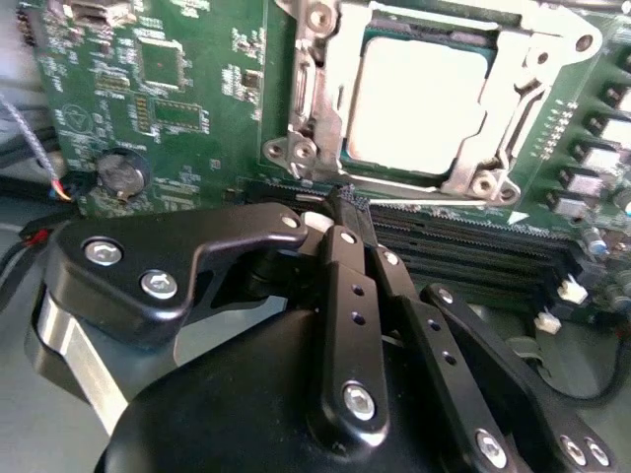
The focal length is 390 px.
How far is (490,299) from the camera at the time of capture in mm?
193

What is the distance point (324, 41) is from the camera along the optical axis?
0.128 m

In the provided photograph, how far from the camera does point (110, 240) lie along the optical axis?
77 mm

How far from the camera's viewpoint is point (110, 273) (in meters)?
0.070

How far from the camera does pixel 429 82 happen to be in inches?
5.07

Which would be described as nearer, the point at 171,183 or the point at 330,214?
the point at 330,214

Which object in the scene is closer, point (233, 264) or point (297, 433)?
point (297, 433)

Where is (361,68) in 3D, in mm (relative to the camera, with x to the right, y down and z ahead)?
(16, -56, 130)

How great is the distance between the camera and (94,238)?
0.247 feet

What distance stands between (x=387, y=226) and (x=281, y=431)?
122mm

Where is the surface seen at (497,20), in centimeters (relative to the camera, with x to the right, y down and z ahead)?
(5.7, -6.7, 12.0)

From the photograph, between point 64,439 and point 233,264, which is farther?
point 64,439

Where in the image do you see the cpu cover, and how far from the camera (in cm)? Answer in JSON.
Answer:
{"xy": [463, 177], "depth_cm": 14.9}

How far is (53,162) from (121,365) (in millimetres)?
167

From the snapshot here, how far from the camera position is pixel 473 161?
14.5 cm

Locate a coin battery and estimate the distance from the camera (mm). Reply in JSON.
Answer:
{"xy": [121, 172], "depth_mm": 171}

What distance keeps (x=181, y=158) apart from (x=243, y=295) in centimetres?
8.3

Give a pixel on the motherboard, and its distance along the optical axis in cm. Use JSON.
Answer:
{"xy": [198, 109], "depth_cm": 15.5}

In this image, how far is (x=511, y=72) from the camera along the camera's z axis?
0.410ft

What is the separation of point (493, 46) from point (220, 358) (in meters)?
0.122
